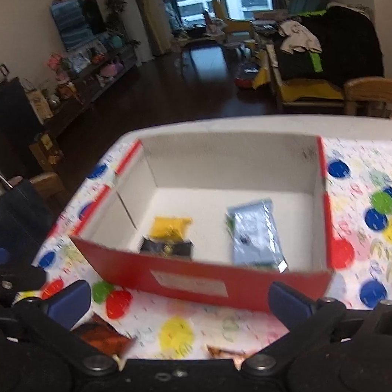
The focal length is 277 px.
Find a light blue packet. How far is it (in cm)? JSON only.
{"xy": [255, 233], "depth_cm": 32.9}
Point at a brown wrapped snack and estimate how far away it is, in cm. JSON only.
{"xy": [103, 338], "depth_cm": 27.8}
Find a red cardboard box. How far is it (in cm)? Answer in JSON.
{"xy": [193, 277], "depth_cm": 26.5}
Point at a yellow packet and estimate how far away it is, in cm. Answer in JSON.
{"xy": [169, 226], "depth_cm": 39.6}
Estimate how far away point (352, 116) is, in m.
0.686
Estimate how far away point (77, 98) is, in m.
2.656
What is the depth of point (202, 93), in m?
2.578
